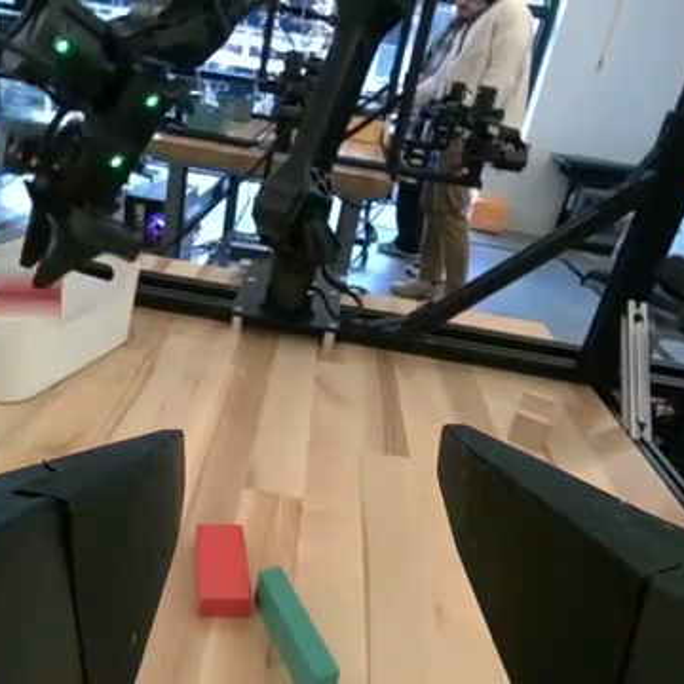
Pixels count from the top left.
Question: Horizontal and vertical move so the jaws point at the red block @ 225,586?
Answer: That's 2.8 centimeters to the left and 19.5 centimeters down.

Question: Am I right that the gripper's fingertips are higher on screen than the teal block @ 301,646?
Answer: Yes.

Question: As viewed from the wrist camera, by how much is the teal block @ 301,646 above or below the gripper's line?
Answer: Go 19.6 centimeters down.

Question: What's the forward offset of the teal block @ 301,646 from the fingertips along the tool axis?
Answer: Roughly 14.7 centimeters ahead of the tips.

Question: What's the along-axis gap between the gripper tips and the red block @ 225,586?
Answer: 19.0 centimeters forward.

